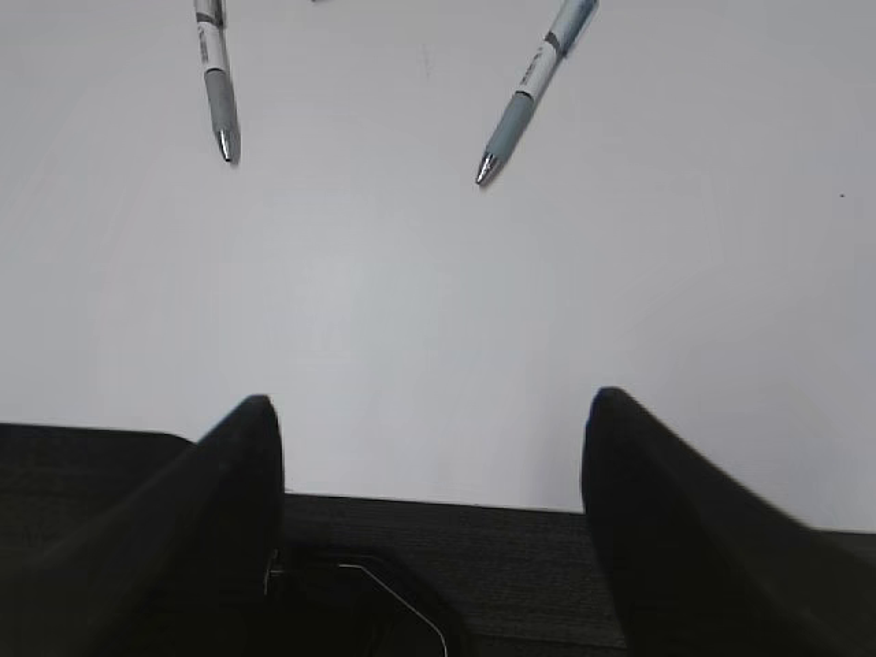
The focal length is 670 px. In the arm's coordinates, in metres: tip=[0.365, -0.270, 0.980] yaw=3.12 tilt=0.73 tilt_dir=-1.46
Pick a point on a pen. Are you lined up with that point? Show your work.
Pen: pixel (500, 144)
Where the gripper would land if it went straight down: (475, 483)
Offset right in the picture ≈ 0.017 m
Offset up in the picture ≈ 0.166 m
Picture right, in the arm's axes = (cos(yaw), sin(yaw)) = (cos(3.12), sin(3.12)) = (-1.000, 0.022)
Picture up, in the arm's axes = (-sin(yaw), cos(yaw)) = (-0.022, -1.000)
Move = offset right × picture right + offset up × picture up = 0.017 × (-1.000, 0.022) + 0.166 × (-0.022, -1.000) = (-0.021, -0.166) m
Target = tip + move = (0.365, -0.270) + (-0.021, -0.166) = (0.344, -0.436) m
Distance to move = √((-0.021)² + (-0.166)²) = 0.167 m
Lined up (within 0.02 m)? 0.167 ≥ 0.02, so no
